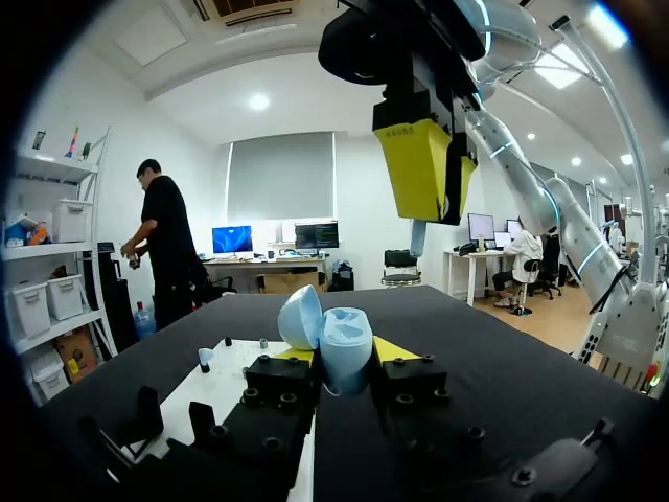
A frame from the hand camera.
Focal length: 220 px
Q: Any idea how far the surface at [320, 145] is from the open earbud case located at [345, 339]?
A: about 311.7 cm
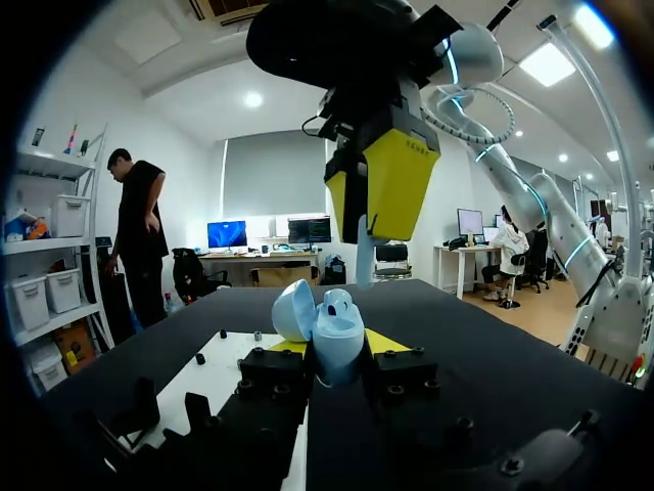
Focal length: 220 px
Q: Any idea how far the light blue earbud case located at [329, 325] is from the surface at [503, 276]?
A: about 277.6 cm
